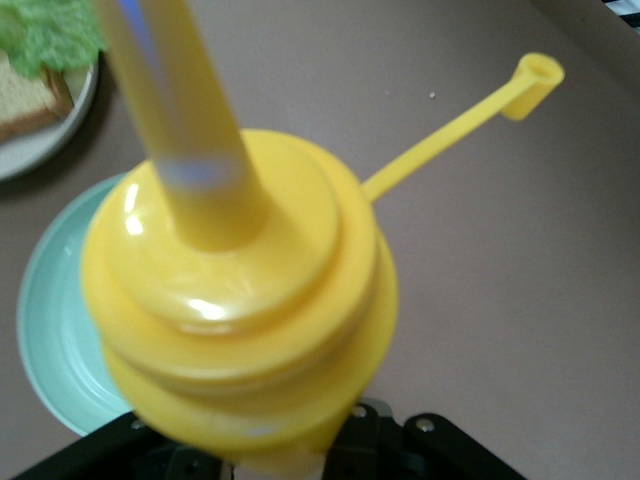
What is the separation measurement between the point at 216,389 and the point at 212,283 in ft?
0.07

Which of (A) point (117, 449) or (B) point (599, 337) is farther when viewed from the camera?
(B) point (599, 337)

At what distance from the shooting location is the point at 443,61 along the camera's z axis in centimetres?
31.1

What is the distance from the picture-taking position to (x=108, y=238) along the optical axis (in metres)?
0.08

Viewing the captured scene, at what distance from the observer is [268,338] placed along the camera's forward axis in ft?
0.24

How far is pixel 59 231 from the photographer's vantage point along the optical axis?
29.7cm

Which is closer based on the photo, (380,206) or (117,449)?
(117,449)

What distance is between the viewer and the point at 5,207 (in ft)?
1.11

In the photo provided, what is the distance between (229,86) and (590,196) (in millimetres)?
297

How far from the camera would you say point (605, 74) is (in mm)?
293

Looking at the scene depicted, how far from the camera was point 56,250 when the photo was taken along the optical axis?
299 mm

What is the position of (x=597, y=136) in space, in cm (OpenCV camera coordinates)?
(20.4, -7.8, 28.4)

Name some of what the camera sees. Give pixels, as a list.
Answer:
- yellow tether (448, 136)

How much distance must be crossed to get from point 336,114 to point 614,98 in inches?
8.27

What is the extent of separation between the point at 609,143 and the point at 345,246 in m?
0.30

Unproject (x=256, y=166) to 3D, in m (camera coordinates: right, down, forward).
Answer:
(-0.014, -0.016, 0.085)

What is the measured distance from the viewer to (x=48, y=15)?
1.037 ft

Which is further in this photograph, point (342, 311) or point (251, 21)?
point (251, 21)
